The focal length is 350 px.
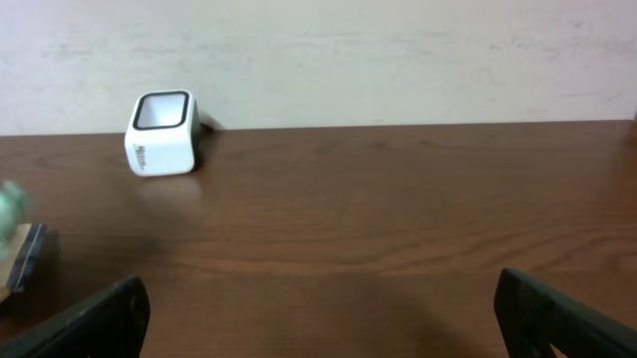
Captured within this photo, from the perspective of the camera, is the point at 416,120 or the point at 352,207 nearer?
the point at 352,207

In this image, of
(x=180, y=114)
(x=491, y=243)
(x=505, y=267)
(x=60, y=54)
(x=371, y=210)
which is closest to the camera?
(x=505, y=267)

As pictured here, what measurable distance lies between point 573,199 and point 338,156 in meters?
0.289

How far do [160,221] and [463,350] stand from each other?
32.2cm

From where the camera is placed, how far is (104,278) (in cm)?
31.4

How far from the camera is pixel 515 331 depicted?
0.286ft

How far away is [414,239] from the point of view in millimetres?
345

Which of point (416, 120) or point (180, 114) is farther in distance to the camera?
point (416, 120)

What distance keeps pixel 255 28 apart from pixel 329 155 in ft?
0.720

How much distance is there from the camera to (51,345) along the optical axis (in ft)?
0.204

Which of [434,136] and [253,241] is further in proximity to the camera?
[434,136]

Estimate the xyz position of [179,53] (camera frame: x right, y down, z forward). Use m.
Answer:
(-0.215, -0.194, 0.528)

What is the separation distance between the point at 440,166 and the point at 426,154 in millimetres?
34

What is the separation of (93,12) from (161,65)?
11.4 cm

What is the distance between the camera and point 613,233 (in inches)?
13.50

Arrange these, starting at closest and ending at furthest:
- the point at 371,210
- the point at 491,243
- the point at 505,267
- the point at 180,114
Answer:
1. the point at 505,267
2. the point at 491,243
3. the point at 371,210
4. the point at 180,114

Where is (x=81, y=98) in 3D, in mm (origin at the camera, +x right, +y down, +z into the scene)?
(-394, -134, 565)

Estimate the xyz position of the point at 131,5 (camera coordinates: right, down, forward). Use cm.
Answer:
(-27.3, -25.3, 49.6)

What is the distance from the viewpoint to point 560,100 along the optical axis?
0.562 meters

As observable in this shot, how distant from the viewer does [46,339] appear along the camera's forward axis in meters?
0.063

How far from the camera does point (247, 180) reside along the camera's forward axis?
45.5cm

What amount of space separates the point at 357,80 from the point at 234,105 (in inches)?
8.11

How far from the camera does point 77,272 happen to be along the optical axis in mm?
322
